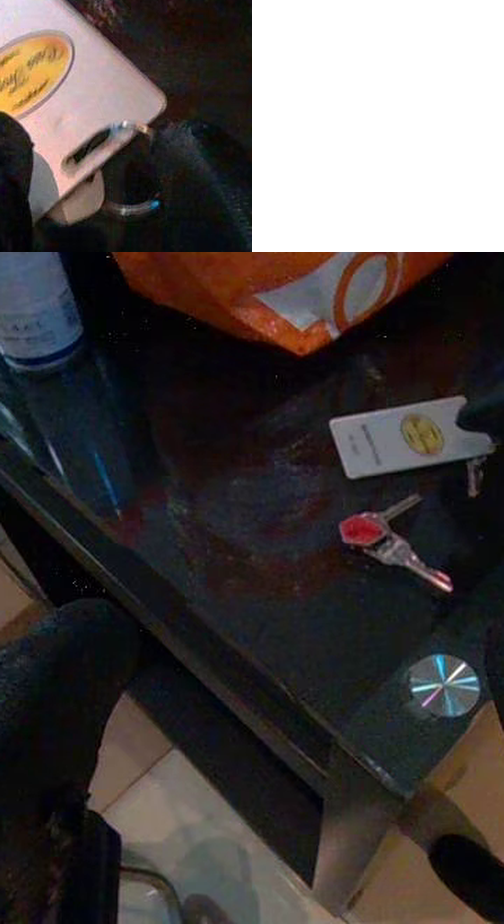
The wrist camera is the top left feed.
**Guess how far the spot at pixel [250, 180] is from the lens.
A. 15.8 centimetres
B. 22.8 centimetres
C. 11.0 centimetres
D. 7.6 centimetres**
D. 7.6 centimetres

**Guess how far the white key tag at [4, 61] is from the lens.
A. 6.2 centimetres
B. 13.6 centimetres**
B. 13.6 centimetres

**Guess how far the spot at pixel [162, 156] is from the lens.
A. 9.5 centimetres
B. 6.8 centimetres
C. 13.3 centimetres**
A. 9.5 centimetres

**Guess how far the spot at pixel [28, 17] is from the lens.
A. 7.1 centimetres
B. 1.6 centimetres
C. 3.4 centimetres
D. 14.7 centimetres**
D. 14.7 centimetres

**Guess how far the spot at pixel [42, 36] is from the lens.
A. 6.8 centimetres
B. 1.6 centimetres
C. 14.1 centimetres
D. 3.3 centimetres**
C. 14.1 centimetres

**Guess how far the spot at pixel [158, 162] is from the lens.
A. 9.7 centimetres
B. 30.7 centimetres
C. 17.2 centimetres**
A. 9.7 centimetres

